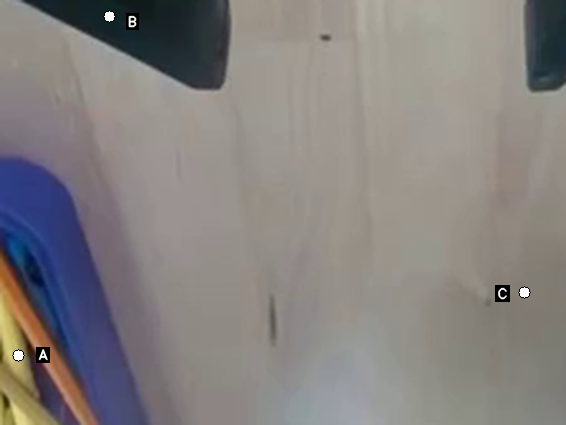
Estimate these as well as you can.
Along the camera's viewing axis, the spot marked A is 0.364m out.
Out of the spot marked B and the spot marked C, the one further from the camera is the spot marked C.
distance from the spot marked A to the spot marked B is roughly 0.301m
